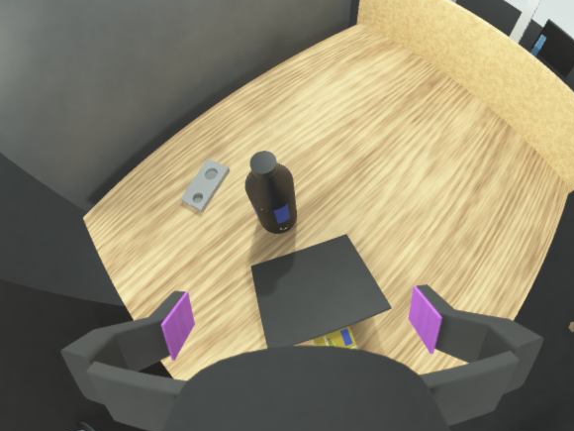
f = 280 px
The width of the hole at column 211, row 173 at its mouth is 24 mm.
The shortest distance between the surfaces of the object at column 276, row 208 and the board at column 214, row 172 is 89 mm.
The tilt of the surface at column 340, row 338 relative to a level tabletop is 0°.
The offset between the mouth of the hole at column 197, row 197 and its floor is 9 mm.
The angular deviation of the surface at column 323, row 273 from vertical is 58°.
